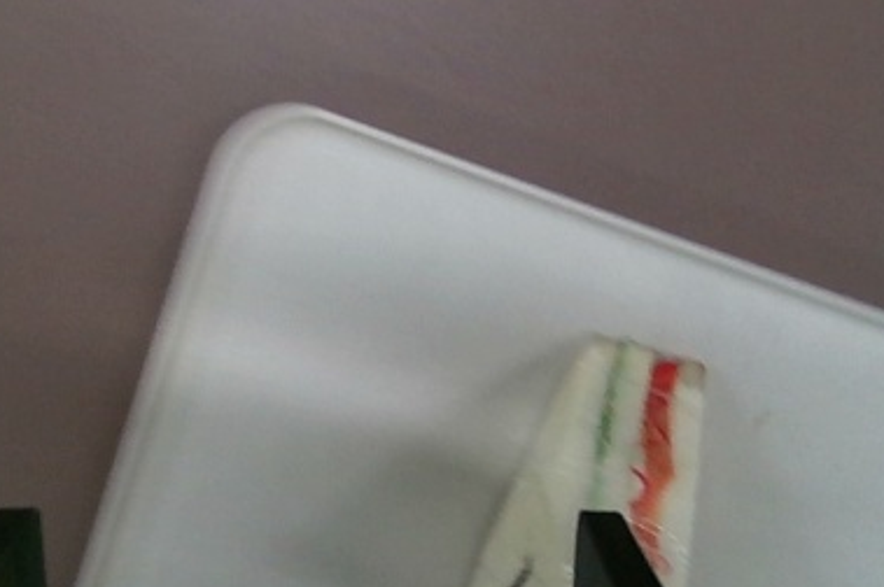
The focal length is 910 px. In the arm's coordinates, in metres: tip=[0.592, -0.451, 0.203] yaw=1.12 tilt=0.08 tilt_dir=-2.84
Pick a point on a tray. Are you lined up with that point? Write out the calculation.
Tray: pixel (332, 317)
Going straight down, the gripper lands at: (380, 312)
Error right in the picture ≈ -0.019 m
Error up in the picture ≈ -0.002 m
Picture right, in the arm's axes = (cos(yaw), sin(yaw)) = (cos(1.12), sin(1.12)) = (0.436, 0.900)
Picture up, in the arm's axes = (-sin(yaw), cos(yaw)) = (-0.900, 0.436)
Move = error right × picture right + error up × picture up = -0.019 × (0.436, 0.900) + (-0.002) × (-0.900, 0.436) = (-0.006, -0.018) m
Target = tip + move = (0.592, -0.451) + (-0.006, -0.018) = (0.586, -0.469) m
Distance to move = √((-0.006)² + (-0.018)²) = 0.019 m
Lined up (within 0.02 m)? 0.019 < 0.02, so yes
